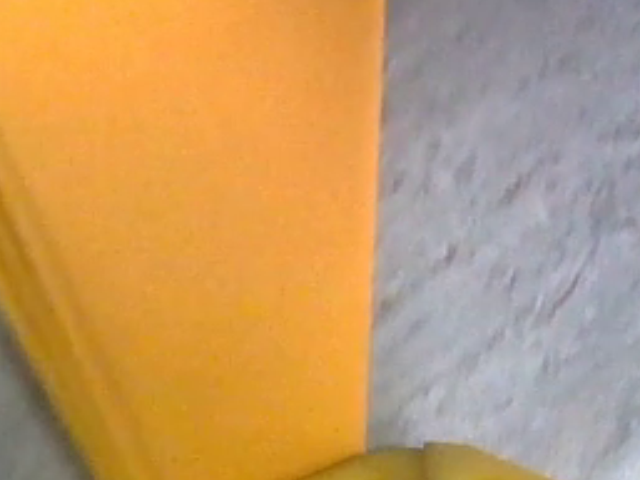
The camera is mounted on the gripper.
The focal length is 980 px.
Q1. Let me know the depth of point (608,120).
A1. roughly 105 millimetres

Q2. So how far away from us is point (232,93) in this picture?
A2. roughly 72 millimetres

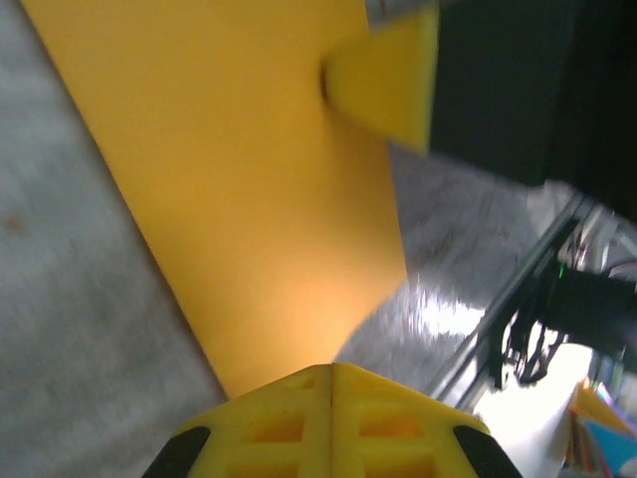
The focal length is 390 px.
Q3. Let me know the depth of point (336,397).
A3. roughly 73 millimetres

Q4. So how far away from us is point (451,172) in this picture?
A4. roughly 196 millimetres

